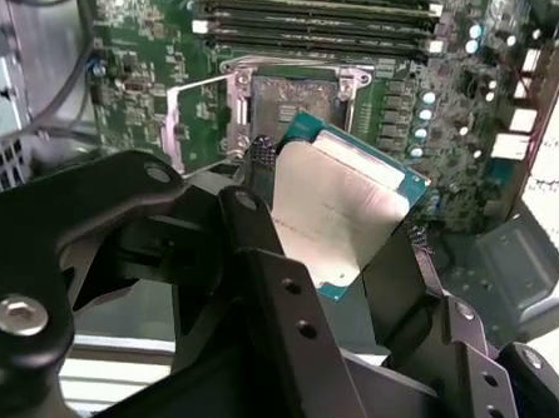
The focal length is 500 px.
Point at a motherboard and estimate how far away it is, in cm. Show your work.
Location: (385, 41)
Edges: (92, 88), (513, 88)
Span in the image = 513 - 92 = 421 px
Actual span ≈ 28.9 cm
Distance = focal length * actual span / span in the image = 500 * 28.9 / 421 = 34.3 cm
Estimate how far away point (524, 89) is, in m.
0.324
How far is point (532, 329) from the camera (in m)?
0.276
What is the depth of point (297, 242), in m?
0.153
